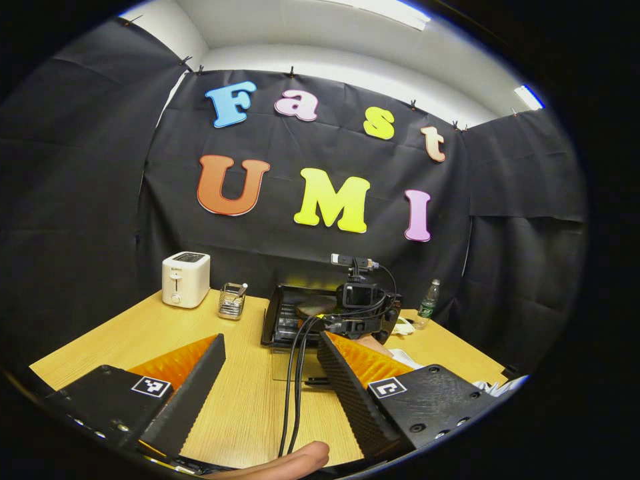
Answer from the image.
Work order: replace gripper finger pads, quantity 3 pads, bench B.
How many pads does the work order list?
The work order lists 3 pads.
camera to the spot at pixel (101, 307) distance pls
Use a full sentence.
Judging by eye, the spot at pixel (101, 307) is 46.2 cm from the camera.
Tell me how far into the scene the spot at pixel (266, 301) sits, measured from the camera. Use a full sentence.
From the lens, the spot at pixel (266, 301) is about 76.1 cm away.
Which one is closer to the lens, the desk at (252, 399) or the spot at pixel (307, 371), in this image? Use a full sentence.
Of the desk at (252, 399) and the spot at pixel (307, 371), the lower depth value goes to the desk at (252, 399).
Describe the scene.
A fisheye view shows a light wooden table with a white toaster, a small container, a bottle and some dark equipment with cables. Two gripper jaws with orange and black parts reach in from the bottom, near a person's fingers. Behind the table, colorful letters hang on black cloth.
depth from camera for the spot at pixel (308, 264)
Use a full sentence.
The spot at pixel (308, 264) is at a depth of 92.1 cm.
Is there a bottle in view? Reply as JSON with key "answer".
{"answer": "yes"}
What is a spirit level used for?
A spirit level is used to check whether a surface is perfectly horizontal or vertical.
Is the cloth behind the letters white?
No, it's black.
